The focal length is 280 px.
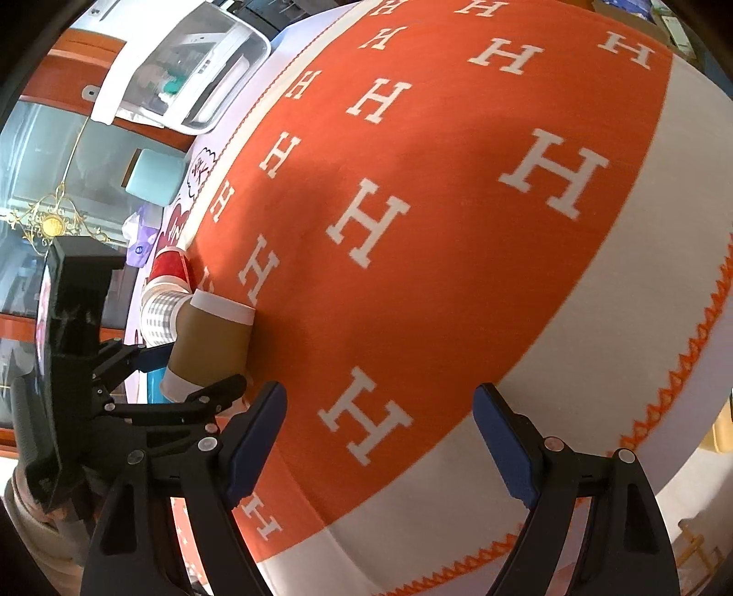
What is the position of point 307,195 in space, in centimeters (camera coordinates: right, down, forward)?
(-5.7, -9.6, 20.6)

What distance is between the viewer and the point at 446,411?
0.134 m

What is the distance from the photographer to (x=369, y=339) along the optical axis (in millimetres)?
162

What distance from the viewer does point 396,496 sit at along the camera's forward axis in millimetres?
141

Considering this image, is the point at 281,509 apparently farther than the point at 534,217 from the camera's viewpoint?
Yes

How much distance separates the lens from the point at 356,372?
16.4 centimetres

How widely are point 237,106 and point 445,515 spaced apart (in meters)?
0.628

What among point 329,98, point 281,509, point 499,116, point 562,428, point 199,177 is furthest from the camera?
point 199,177

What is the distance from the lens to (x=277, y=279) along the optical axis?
0.211 m

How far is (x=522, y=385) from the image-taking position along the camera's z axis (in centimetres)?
11.6

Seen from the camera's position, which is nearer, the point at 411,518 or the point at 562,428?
the point at 562,428

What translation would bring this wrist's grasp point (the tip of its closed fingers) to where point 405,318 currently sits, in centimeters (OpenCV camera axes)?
(1.3, -3.5, 2.2)

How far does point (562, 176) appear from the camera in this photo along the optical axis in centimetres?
11.1

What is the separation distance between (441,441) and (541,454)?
70 mm

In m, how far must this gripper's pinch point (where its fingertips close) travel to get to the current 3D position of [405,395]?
0.023

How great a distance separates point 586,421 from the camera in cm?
9.7

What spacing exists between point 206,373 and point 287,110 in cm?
29.3

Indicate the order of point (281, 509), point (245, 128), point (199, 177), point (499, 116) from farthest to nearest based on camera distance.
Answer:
point (199, 177) → point (245, 128) → point (281, 509) → point (499, 116)

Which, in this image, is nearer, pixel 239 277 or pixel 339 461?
pixel 339 461

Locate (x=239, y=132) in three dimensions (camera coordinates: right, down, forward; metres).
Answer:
(-0.205, -0.271, 0.314)

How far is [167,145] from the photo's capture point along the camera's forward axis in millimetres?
463

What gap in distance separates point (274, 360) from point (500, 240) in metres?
0.175

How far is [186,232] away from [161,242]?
0.197m

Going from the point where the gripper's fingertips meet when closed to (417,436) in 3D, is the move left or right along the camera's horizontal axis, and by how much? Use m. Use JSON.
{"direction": "right", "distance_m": 0.020}

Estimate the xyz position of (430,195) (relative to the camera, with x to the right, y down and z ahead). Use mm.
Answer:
(30, -69, 151)

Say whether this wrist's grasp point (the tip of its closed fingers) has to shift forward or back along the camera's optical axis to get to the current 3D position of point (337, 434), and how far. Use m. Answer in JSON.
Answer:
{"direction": "forward", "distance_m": 0.037}

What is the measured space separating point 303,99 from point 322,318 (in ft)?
0.842
